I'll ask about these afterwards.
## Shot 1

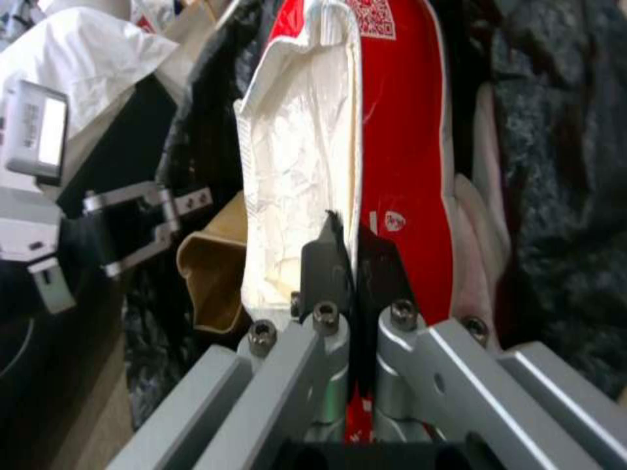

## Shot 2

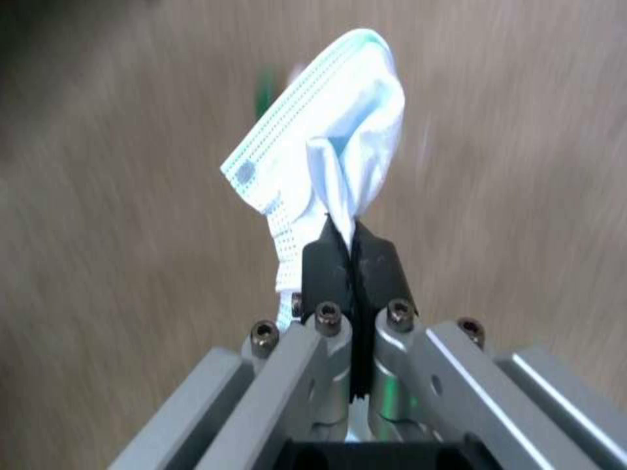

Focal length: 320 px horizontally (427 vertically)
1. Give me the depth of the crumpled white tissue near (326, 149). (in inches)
4.9 in
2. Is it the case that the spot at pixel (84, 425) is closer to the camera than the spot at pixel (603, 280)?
No
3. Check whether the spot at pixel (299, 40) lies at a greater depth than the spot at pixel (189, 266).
Yes
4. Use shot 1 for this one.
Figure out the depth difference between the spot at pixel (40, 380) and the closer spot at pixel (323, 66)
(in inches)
26.0 in
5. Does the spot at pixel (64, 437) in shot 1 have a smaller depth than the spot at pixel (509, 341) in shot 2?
No
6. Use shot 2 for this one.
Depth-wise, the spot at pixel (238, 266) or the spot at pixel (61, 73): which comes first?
The spot at pixel (238, 266)
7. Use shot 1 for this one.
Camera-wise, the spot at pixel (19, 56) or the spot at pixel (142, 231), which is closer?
The spot at pixel (142, 231)
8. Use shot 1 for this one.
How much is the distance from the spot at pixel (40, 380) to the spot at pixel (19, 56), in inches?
22.9 in
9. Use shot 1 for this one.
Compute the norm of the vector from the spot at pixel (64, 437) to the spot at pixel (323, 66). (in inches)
44.6 in
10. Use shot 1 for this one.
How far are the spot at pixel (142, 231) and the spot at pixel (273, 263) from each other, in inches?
4.5 in
